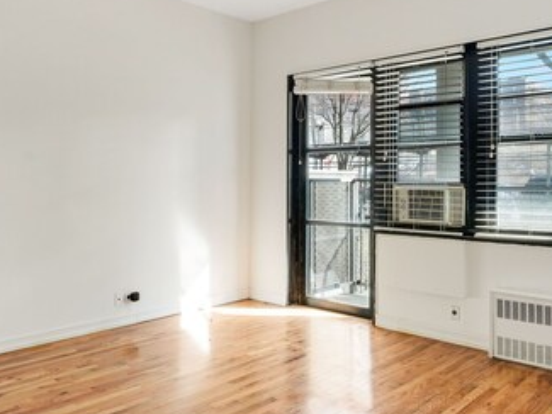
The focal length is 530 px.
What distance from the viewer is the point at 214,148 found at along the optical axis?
17.4 feet

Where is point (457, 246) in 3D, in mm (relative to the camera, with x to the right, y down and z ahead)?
(1376, 305, 4237)

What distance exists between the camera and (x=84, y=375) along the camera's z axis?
335 cm

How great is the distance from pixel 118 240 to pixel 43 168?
2.95 ft

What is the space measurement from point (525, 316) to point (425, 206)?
1094 millimetres

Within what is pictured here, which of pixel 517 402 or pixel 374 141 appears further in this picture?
pixel 374 141

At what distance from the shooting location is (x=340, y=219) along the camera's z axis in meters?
5.24

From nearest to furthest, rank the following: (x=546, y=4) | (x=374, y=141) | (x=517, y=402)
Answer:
(x=517, y=402) → (x=546, y=4) → (x=374, y=141)

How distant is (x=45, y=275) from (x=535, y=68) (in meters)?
3.93

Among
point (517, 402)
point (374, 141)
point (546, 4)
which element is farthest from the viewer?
point (374, 141)

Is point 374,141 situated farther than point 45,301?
Yes

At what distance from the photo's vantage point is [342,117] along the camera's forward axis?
17.0 ft

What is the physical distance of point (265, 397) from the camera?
311 cm

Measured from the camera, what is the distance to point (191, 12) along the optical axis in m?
5.02

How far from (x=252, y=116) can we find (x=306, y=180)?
95 centimetres

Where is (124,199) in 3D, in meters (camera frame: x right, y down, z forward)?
(-1.33, -0.07, 4.48)

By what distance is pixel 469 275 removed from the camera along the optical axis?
423cm

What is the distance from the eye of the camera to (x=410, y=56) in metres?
4.54

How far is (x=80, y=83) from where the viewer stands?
4.13 meters

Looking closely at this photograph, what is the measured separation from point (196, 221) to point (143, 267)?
741 mm

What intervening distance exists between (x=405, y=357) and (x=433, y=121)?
1889 mm

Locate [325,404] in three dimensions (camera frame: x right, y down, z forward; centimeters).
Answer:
(27, 112, 306)

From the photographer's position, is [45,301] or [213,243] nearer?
[45,301]
